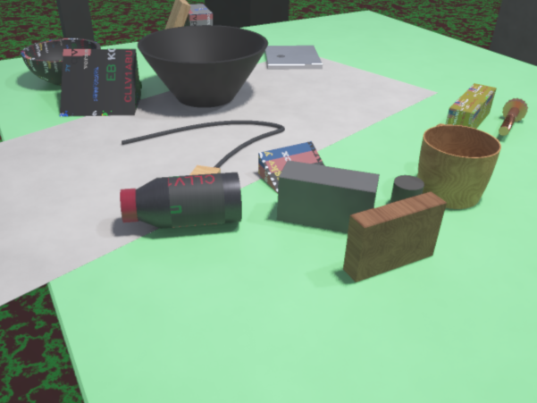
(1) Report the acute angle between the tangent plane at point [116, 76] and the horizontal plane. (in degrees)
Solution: Approx. 42°
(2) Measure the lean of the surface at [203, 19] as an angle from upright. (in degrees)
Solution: Approx. 0°
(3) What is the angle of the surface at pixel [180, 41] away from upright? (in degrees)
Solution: Approx. 30°
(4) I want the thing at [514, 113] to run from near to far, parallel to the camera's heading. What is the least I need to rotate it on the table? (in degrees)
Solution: Approx. 30°
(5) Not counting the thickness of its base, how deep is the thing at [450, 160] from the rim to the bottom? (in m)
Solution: Approx. 0.056 meters
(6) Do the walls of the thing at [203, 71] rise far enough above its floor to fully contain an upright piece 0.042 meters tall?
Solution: Yep
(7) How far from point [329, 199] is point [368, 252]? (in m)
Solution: Approx. 0.072 meters
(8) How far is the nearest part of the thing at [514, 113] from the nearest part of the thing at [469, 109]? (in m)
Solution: Approx. 0.015 meters
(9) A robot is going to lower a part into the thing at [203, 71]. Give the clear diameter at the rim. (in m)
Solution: Approx. 0.164 meters
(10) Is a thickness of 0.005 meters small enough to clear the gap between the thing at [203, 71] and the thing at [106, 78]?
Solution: Yep
